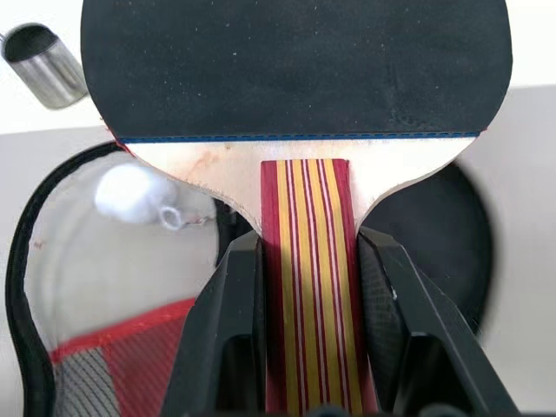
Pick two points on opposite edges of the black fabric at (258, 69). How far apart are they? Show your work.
Actual size ~ 13.5 cm
Endpoints: (84, 69), (510, 69)
Size in the image = 510 - 84 = 426 px
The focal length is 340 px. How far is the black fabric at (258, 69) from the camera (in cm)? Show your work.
Depth = focal length * actual size / size in the image = 340 * 13.5 / 426 = 10.8 cm
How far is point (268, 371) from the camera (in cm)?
7.8
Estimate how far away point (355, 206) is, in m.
0.098
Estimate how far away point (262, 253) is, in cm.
8.8
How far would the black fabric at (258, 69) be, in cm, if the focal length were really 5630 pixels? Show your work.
Depth = focal length * actual size / size in the image = 5630 * 13.5 / 426 = 178.4 cm
